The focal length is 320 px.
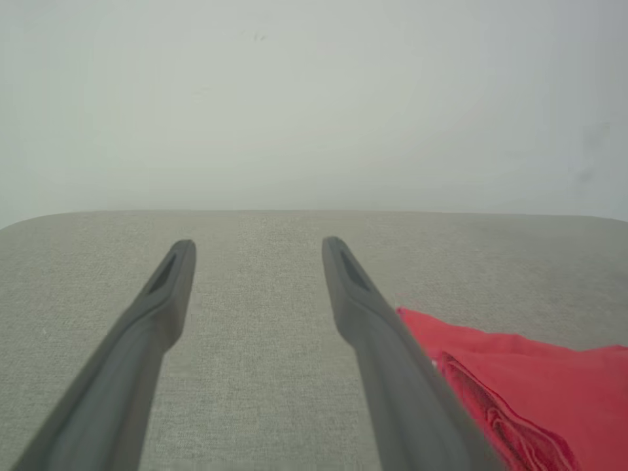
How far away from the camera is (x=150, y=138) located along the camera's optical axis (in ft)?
1.94

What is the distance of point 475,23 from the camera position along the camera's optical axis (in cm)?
58.8

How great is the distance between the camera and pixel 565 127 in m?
0.72

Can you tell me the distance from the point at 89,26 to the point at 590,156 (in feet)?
3.48

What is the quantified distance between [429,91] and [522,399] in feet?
1.87

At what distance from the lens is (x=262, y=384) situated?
9.51 inches

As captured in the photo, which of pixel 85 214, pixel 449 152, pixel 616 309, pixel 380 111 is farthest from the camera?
pixel 449 152

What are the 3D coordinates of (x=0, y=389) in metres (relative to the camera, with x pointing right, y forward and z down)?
(-0.232, 0.205, 0.116)

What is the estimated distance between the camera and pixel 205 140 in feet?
2.01

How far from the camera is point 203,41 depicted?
0.53 meters

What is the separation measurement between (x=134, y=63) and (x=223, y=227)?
364 mm

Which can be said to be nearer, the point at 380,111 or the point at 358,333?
the point at 358,333

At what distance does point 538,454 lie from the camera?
0.650ft

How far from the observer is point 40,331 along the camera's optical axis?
0.25 meters

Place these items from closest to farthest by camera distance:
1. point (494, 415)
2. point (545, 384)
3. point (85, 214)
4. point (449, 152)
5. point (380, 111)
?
1. point (494, 415)
2. point (545, 384)
3. point (85, 214)
4. point (380, 111)
5. point (449, 152)

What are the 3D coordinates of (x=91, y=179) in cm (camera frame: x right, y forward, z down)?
(-47.0, 61.5, -11.9)

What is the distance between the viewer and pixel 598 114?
719 mm

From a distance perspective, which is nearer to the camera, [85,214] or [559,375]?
[559,375]

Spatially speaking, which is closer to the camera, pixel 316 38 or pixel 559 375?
pixel 559 375

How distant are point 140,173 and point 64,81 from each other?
0.695ft

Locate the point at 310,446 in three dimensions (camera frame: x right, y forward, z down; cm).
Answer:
(-0.3, 21.2, 13.8)

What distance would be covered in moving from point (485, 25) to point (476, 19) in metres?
0.02

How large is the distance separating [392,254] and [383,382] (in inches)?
13.99
